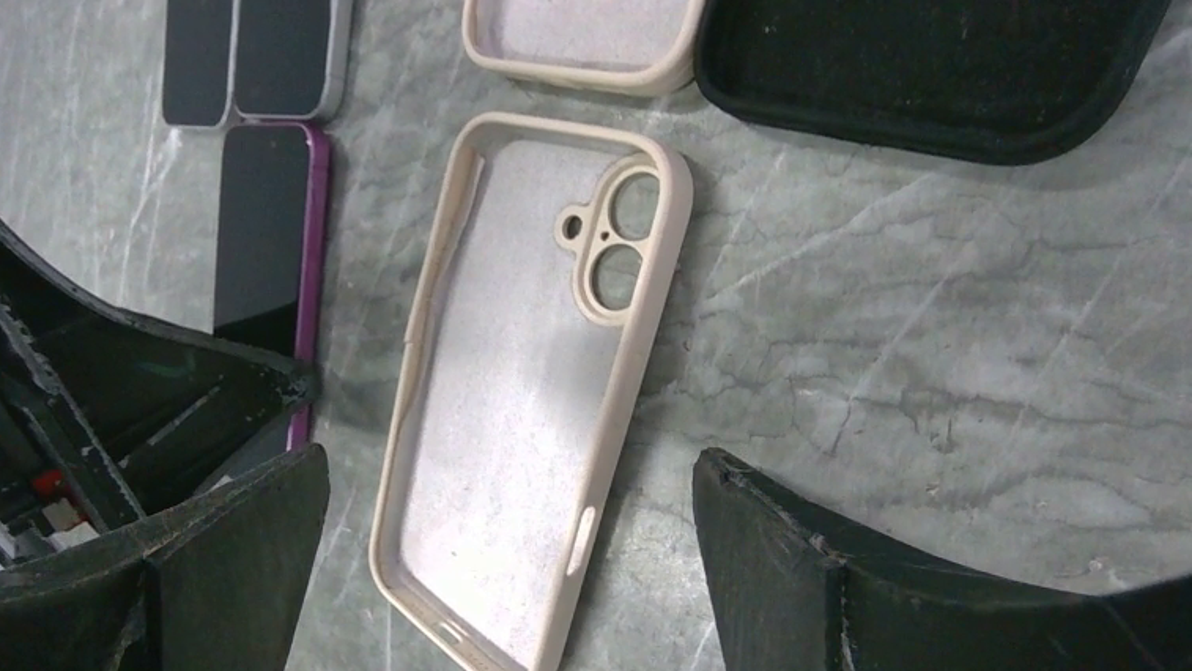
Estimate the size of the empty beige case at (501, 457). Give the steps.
Actual size ≈ 15.3 cm
Opposite edges: (451, 658), (585, 123)
Apparent size = √((585 − 451)² + (658 − 123)²) = 552 px
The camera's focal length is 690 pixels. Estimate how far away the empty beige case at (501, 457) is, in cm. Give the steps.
Distance = focal length × actual size ÷ apparent size = 690 × 15.3 ÷ 552 = 19.1 cm
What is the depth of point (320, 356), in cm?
25.8
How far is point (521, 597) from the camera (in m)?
0.192
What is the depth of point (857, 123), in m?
0.127
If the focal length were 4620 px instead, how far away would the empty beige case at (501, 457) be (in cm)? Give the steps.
Distance = focal length × actual size ÷ apparent size = 4620 × 15.3 ÷ 552 = 128.1 cm
